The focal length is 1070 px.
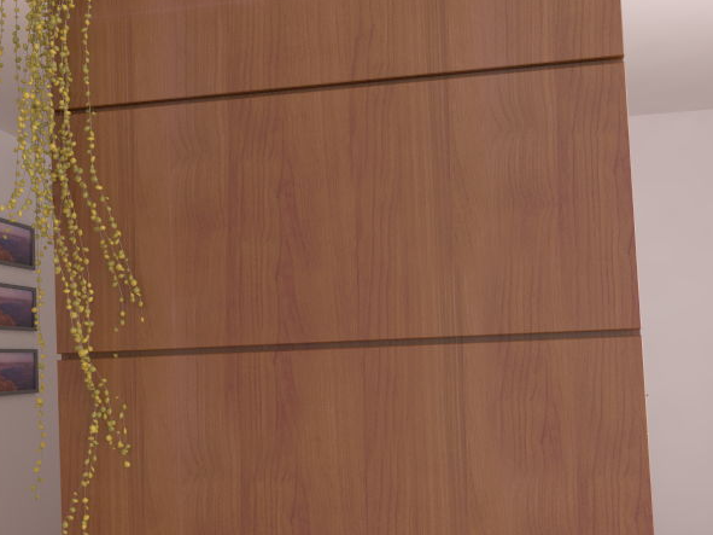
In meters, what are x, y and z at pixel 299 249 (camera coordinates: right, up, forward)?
(-0.09, 0.03, 1.65)

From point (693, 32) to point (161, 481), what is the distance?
373 centimetres

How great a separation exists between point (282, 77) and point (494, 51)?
323mm

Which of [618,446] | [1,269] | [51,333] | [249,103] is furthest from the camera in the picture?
[51,333]

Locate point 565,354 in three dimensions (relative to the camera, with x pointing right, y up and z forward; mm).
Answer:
(302, -127, 1594)

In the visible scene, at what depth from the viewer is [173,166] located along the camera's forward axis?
169cm

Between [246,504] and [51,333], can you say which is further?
[51,333]

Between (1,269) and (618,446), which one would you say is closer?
(618,446)

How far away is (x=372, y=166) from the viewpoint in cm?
165

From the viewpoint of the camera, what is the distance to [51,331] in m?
6.19

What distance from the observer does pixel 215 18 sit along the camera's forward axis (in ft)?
5.58

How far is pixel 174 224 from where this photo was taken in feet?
5.52

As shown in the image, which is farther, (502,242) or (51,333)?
(51,333)

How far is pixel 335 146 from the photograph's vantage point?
166 centimetres

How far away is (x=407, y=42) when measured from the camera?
5.44 ft

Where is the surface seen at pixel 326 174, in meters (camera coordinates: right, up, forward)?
(-0.05, 0.14, 1.66)

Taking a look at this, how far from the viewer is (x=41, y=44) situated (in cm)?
174

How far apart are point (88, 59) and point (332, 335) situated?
58 centimetres

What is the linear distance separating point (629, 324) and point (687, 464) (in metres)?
4.84

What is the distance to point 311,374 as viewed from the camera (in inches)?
64.4

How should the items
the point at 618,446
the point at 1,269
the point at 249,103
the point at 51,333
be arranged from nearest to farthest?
the point at 618,446, the point at 249,103, the point at 1,269, the point at 51,333

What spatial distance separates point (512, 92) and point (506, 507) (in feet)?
2.02

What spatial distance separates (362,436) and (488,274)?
0.31 meters
